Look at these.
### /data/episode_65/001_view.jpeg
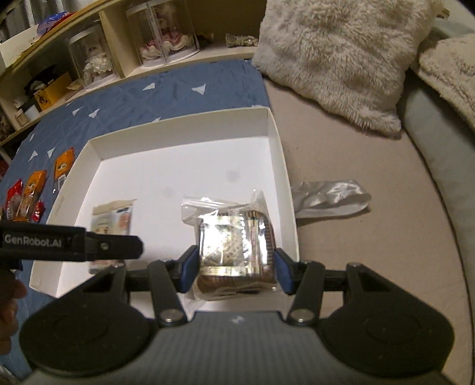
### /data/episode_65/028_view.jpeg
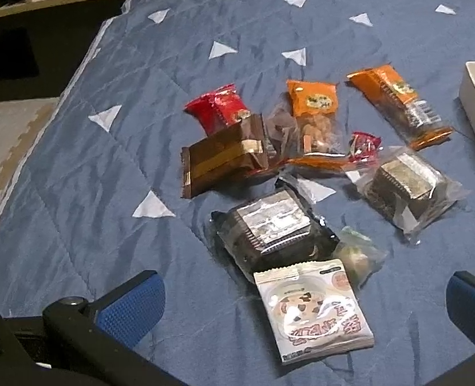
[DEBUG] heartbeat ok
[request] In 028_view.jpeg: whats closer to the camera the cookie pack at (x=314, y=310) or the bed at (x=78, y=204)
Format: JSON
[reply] {"result": "cookie pack"}
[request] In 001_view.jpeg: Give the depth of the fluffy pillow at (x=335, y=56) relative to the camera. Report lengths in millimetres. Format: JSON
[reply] {"result_mm": 285}
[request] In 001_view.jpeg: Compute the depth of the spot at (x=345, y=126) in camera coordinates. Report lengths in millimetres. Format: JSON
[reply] {"result_mm": 351}
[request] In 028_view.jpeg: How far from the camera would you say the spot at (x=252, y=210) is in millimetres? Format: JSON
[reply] {"result_mm": 336}
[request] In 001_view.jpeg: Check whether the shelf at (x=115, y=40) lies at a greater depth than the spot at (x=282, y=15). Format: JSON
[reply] {"result": true}
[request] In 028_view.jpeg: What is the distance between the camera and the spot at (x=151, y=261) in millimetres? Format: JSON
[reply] {"result_mm": 337}
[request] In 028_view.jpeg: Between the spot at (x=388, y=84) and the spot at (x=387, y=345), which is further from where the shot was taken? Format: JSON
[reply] {"result": "spot at (x=388, y=84)"}
